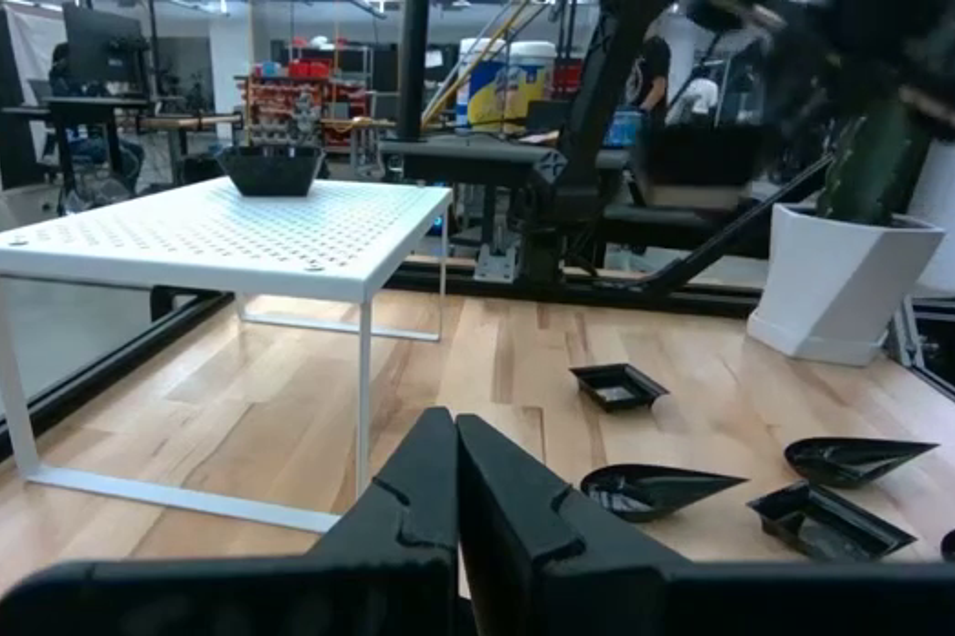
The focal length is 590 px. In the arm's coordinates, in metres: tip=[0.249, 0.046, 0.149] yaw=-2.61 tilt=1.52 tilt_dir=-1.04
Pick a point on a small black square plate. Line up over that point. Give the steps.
Small black square plate: at (833, 530)
Going straight down, the gripper lands: below the image
Error right in the image ≈ 0.255 m
Error up in the image ≈ 0.190 m
Image right, in the arm's axes = (cos(yaw), sin(yaw)) = (cos(-2.61), sin(-2.61)) = (-0.862, -0.507)
Image up, in the arm's axes = (-sin(yaw), cos(yaw)) = (0.507, -0.862)
Move = error right × image right + error up × image up = 0.255 × (-0.862, -0.507) + 0.190 × (0.507, -0.862) = (-0.123, -0.293) m
Goal = tip + move = (0.249, 0.046) + (-0.123, -0.293) = (0.126, -0.247) m
Length of the move = √((-0.123)² + (-0.293)²) = 0.318 m
Lined up already (within 0.02 m)? 0.318 ≥ 0.02, so no
